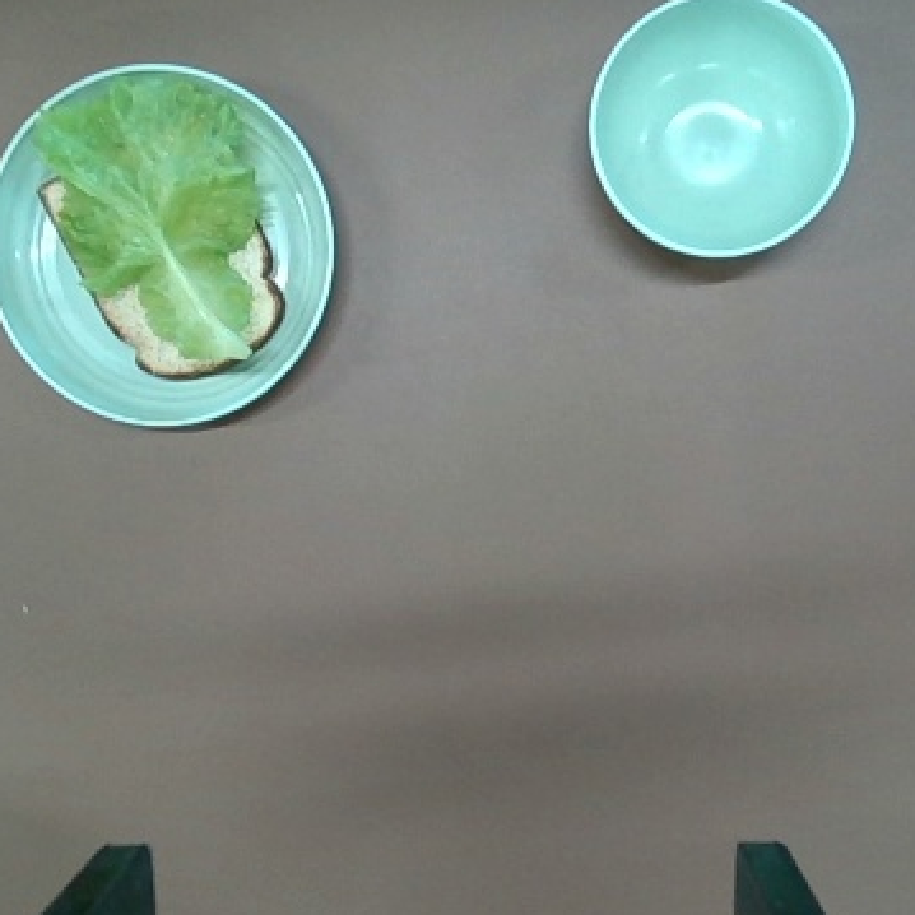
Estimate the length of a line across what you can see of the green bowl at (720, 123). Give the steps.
True size ≈ 13.4 cm
Edge pixels: (590, 122), (852, 122)
Size in pixels = 852 − 590 = 262 px
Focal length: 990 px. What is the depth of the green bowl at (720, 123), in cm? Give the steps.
Depth = focal length × true size ÷ size in pixels = 990 × 13.4 ÷ 262 = 50.6 cm
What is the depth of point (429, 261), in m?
0.567
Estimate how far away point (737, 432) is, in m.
0.569
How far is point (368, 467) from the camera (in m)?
0.579
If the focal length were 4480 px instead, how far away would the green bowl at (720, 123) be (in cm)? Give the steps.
Depth = focal length × true size ÷ size in pixels = 4480 × 13.4 ÷ 262 = 229.1 cm
